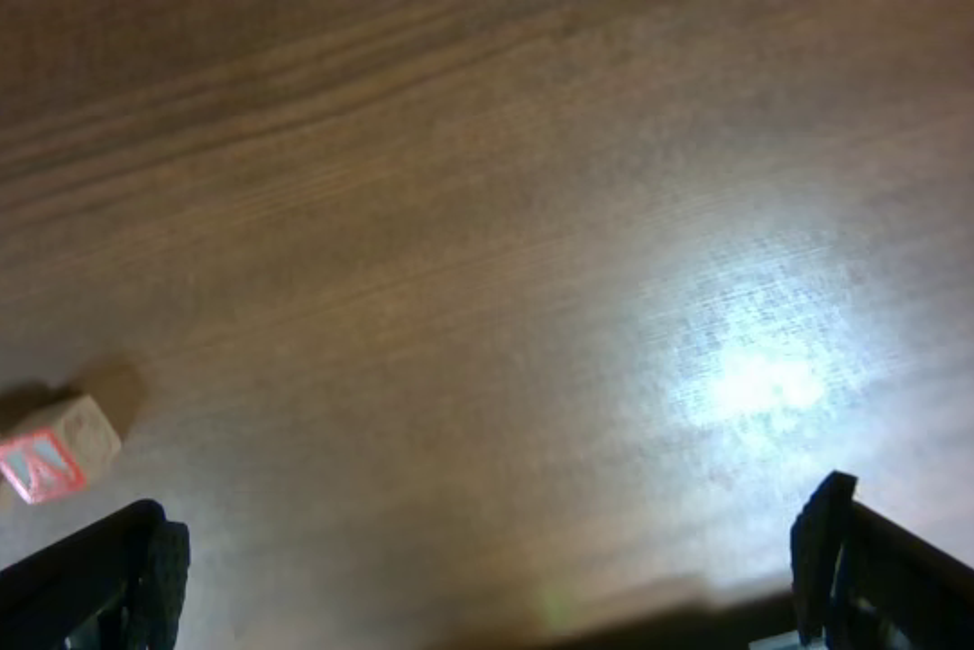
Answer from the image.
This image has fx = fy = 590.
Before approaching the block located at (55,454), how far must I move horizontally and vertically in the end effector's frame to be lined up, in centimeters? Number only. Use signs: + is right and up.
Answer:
[-17, -8]
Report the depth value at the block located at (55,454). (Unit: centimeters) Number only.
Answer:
24
